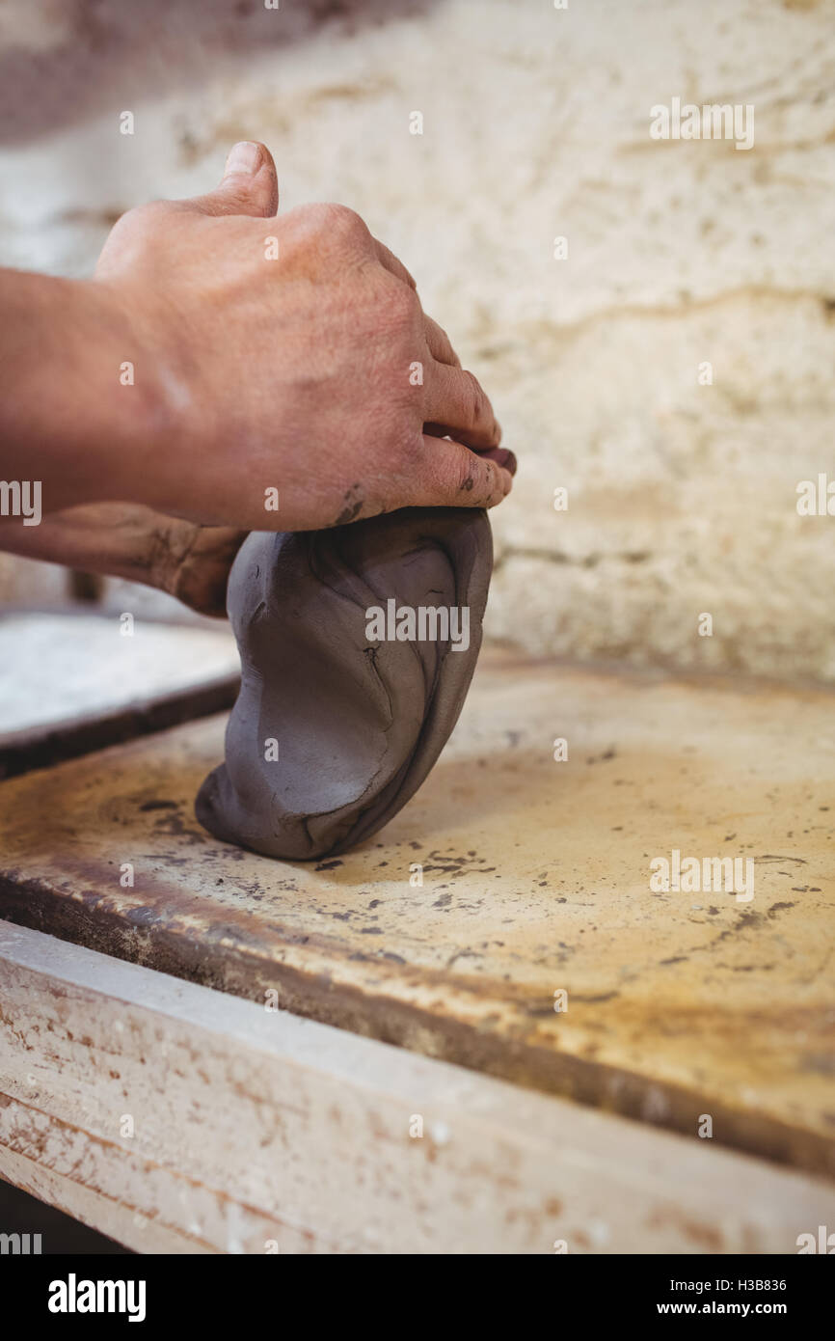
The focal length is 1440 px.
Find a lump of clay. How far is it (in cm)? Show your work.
Pixel: (346, 674)
Edge pixels: (260, 852), (429, 508)
Apparent size = sqrt((429 - 260)**2 + (852 - 508)**2) = 383 px
Real size ~ 11.5 cm
Distance from the camera = focal length * real size / apparent size = 1440 * 11.5 / 383 = 43.2 cm
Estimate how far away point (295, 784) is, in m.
0.436
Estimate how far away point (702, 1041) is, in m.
0.330
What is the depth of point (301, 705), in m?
0.441
